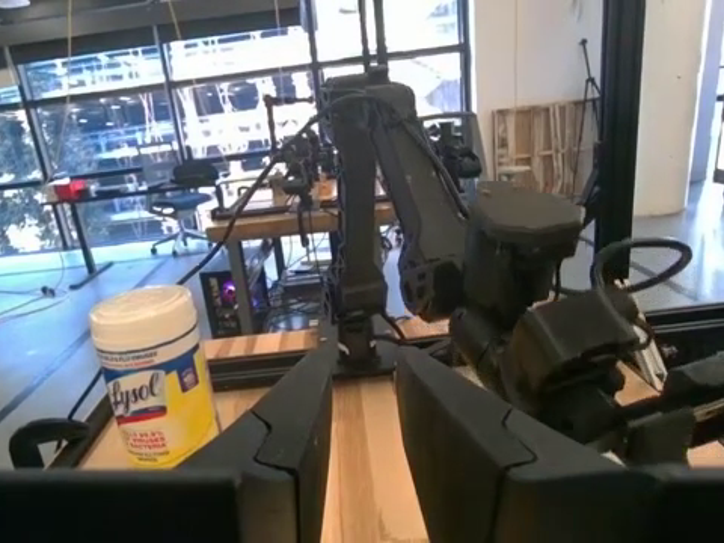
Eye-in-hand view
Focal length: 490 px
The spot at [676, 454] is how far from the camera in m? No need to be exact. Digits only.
0.3

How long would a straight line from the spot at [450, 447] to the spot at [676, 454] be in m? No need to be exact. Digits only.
0.3

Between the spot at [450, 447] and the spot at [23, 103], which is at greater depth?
spot at [23, 103]

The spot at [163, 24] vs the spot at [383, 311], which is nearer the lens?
spot at [383, 311]

